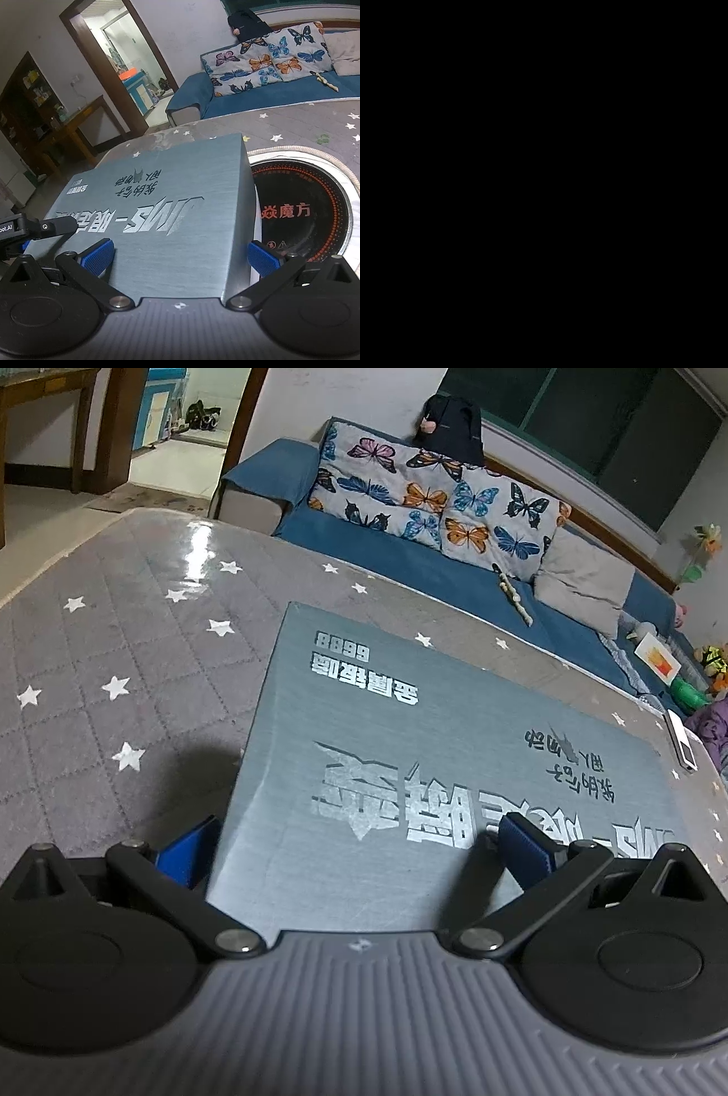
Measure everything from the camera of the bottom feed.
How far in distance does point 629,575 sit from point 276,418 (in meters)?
1.952

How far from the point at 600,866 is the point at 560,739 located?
128 millimetres

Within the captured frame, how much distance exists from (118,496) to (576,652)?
95.96 inches

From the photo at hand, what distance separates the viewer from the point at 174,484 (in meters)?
2.012

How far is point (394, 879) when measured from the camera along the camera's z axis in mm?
126

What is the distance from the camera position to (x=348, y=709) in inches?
6.24

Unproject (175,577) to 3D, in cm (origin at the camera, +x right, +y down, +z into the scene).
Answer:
(-20.3, -16.5, 39.6)

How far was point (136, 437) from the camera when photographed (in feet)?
6.582

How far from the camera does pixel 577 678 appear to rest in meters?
0.599

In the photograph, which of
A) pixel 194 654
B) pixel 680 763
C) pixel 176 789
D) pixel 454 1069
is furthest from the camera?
pixel 680 763

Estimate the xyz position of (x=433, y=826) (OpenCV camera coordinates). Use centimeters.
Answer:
(2.4, 3.3, 14.3)

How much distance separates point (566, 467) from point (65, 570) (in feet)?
9.212

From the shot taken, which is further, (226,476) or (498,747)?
(226,476)

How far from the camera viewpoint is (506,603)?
1528 mm

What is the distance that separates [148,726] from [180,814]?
0.247 ft

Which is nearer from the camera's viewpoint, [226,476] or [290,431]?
[226,476]

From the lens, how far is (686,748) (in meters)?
0.612

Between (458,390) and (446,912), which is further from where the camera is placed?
(458,390)

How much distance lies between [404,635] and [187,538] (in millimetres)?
301

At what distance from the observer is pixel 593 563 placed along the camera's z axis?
5.757 ft

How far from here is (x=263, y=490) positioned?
3.524 feet

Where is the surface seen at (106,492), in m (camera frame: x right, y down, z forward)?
(-1.443, -1.326, 1.728)

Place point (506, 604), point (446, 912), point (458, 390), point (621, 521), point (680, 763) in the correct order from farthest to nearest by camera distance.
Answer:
point (621, 521), point (458, 390), point (506, 604), point (680, 763), point (446, 912)
